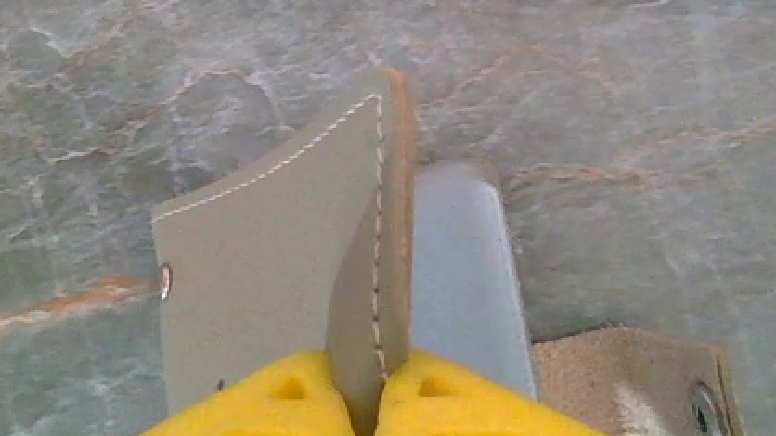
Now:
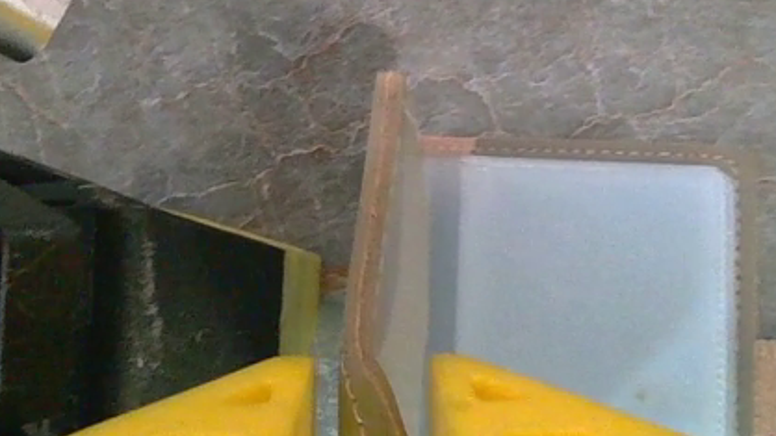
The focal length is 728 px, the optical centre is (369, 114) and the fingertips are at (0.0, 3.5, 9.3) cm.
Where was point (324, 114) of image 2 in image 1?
[102, 113]
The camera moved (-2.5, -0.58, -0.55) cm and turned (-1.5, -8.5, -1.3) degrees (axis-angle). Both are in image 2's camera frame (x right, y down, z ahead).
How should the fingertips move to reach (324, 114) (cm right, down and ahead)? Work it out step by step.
Same point in image 1: (102, 113)
Lens distortion: small
Without the rotation = (102, 113) rotated by (1.5, 8.5, 1.3) degrees = (219, 90)
Parallax in x = 219 - 324 = -105 px
Pixels from centre = 219 - 369 = -150 px
Depth = (focal length * move right - pixels from centre * move ahead) / parallax = (728 * (-2.5) - (-150) * (-0.55)) / (-105) = (-1820 - 82.5) / (-105) = -1902.5 / (-105) = 18.1 cm
Right of the camera = (x - centre x) * depth / focal length = (324 - 369) * 18.1 / 728 = -1.1 cm
Down from the camera = (y - centre y) * depth / focal length = (114 - 114) * 18.1 / 728 = 0.0 cm
Offset = (right, down, depth) - fingertips = (-1.1, 0.0, 18.1) - (0.0, 3.5, 9.3) = (-1.1, -3.5, 8.8) cm
Between the fingers? no
